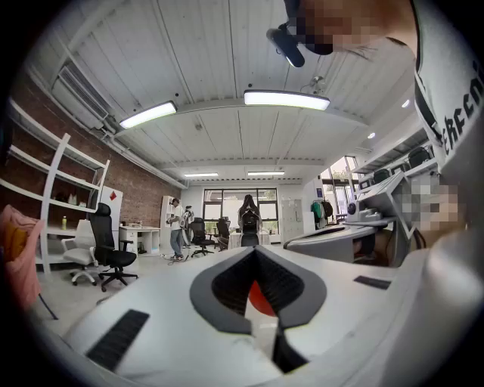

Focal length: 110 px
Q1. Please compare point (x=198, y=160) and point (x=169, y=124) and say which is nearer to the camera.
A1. Point (x=169, y=124).

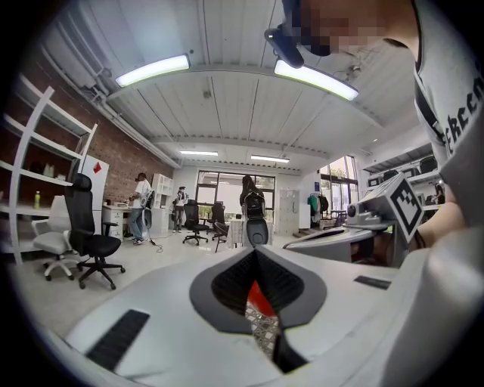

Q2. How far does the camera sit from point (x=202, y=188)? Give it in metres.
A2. Approx. 3.92m.

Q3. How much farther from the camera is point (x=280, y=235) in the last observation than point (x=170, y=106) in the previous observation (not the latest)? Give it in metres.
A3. 2.61m.

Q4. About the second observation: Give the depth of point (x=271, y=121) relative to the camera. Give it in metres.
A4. Approx. 2.06m.

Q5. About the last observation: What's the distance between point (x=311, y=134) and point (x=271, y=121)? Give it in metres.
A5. Approx. 1.03m.

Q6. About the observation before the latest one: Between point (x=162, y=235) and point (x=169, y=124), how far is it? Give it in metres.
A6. Approx. 3.23m.

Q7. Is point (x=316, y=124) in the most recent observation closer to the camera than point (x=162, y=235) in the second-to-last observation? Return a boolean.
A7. True

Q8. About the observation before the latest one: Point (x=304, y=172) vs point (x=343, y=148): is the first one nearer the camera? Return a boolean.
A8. False

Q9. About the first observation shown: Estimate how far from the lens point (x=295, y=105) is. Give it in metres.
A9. Approx. 1.15m.

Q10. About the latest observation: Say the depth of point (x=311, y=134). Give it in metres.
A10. Approx. 2.26m.

